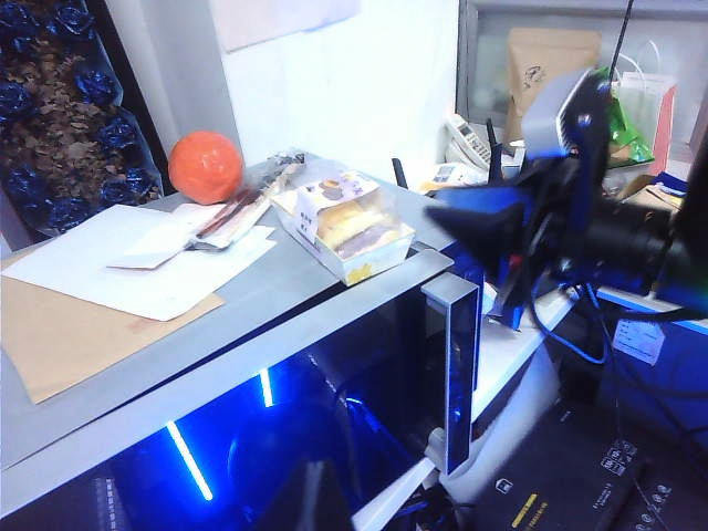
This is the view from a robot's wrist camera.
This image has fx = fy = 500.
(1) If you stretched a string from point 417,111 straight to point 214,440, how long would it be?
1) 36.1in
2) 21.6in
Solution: 1) 36.1in
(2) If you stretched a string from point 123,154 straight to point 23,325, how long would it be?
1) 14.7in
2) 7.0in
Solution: 1) 14.7in
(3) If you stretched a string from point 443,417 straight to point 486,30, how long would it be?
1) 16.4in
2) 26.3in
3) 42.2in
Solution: 3) 42.2in
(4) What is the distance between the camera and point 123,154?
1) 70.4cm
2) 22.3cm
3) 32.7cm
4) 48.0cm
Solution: 1) 70.4cm
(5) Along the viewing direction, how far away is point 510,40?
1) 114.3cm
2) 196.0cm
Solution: 1) 114.3cm
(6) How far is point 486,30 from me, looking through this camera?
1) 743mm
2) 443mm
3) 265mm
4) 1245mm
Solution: 4) 1245mm
